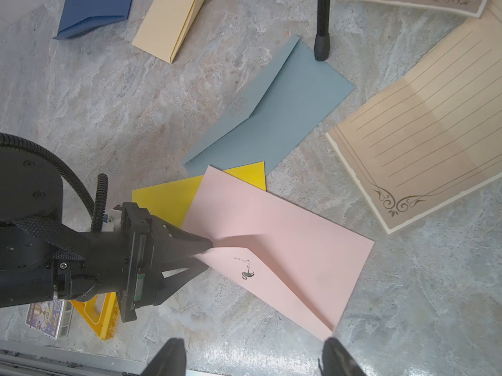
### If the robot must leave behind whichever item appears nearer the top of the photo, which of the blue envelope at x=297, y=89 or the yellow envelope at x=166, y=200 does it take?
the yellow envelope

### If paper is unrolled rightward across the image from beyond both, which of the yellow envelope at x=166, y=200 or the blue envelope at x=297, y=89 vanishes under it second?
the blue envelope

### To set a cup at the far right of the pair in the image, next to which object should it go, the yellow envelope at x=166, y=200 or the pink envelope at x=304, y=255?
the pink envelope

